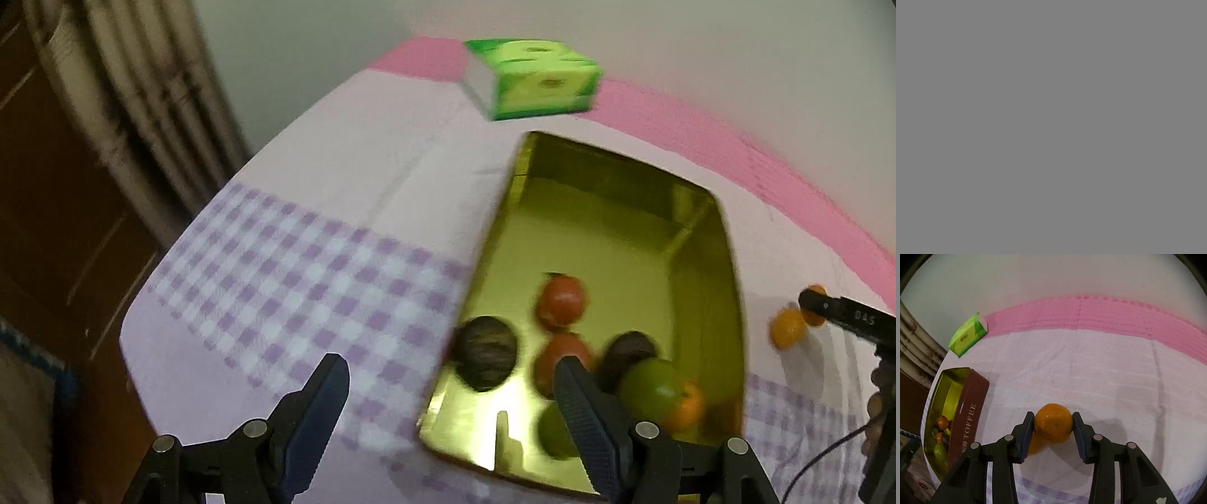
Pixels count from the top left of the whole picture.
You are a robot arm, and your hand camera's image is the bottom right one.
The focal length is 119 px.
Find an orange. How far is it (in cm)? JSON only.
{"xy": [1053, 423], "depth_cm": 9.6}
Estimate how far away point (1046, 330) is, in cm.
21.4
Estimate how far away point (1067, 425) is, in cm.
9.8
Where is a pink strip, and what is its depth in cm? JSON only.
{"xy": [1092, 315], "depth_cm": 20.1}
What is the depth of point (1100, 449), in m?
0.064
